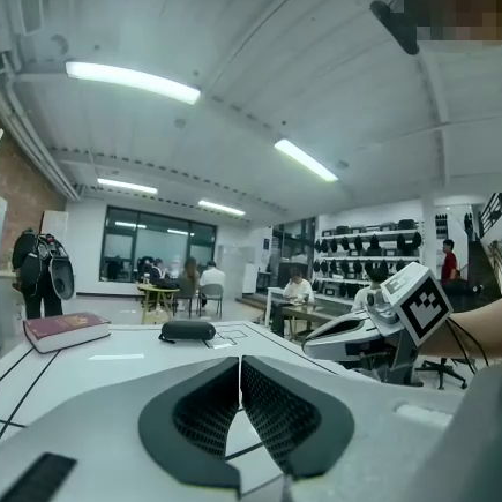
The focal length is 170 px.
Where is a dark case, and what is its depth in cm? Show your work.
Pixel: (187, 332)
Edge pixels: (160, 330), (215, 330)
Size in the image = 215 - 160 = 55 px
Actual size: about 16.9 cm
Distance from the camera = focal length * actual size / size in the image = 170 * 16.9 / 55 = 52.2 cm
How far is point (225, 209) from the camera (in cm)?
424.1
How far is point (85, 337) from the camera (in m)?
0.373
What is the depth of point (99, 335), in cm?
42.0
